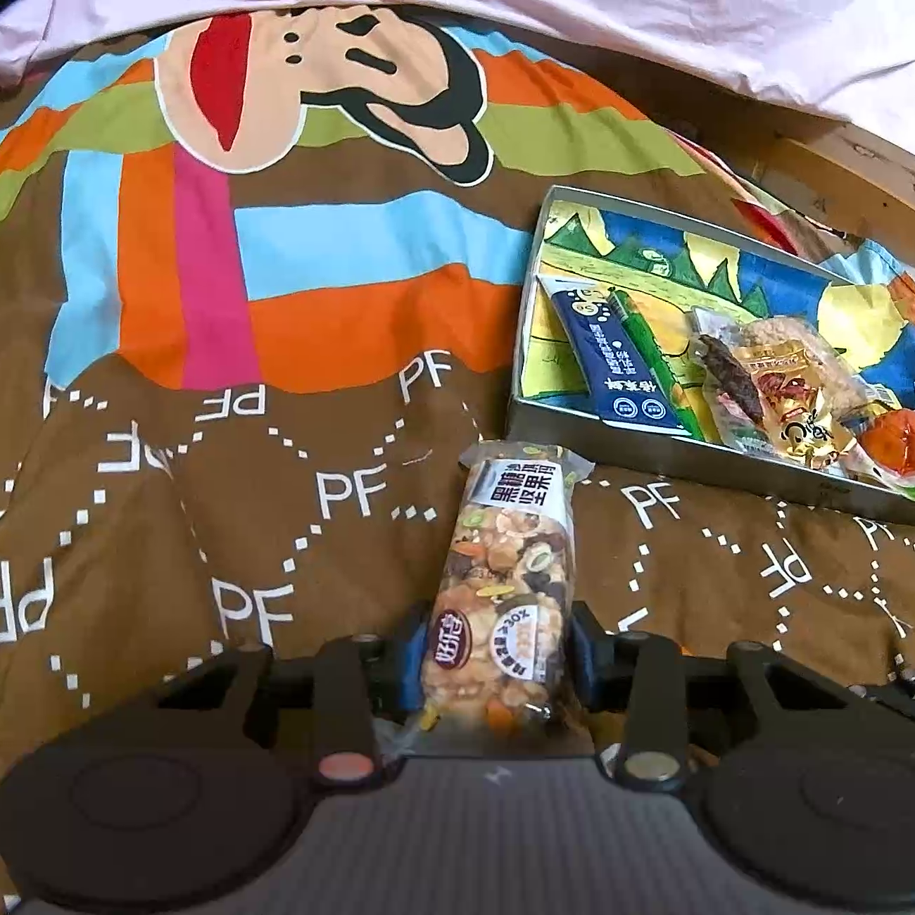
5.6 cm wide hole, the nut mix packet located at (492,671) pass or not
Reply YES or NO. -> YES.
